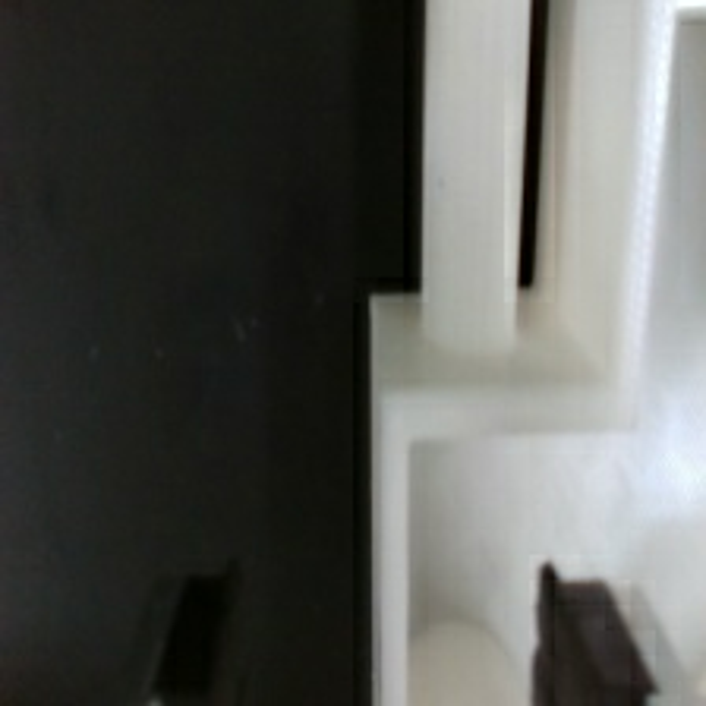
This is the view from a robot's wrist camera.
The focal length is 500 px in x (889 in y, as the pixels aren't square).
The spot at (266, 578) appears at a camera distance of 10.1 centimetres.
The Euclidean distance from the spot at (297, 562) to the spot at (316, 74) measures 5.4 centimetres.
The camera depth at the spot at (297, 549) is 10.0 centimetres.
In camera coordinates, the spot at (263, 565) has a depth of 10.1 centimetres.
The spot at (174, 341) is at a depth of 9.3 centimetres.
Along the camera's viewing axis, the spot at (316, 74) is 8.5 centimetres out.
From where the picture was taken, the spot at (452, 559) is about 10.1 centimetres away.
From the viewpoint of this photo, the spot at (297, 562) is 10.1 centimetres away.
